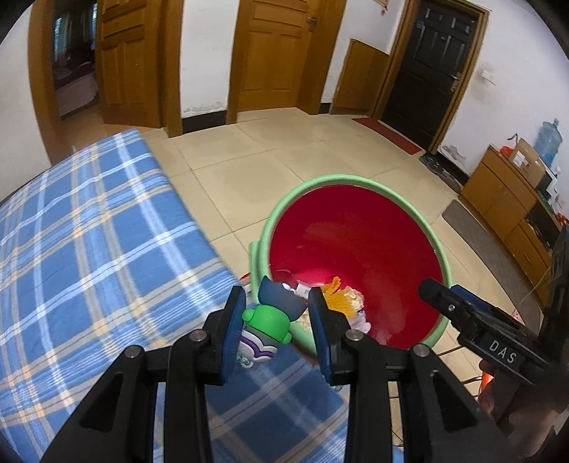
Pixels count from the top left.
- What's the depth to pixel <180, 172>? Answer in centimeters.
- 111 cm or so.
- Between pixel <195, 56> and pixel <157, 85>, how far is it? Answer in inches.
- 15 in or so.
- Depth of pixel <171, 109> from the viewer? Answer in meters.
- I'd say 1.19 m.
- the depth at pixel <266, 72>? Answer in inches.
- Approximately 63 in.
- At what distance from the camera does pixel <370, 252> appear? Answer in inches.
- About 15 in from the camera.
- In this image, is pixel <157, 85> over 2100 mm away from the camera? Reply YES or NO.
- NO
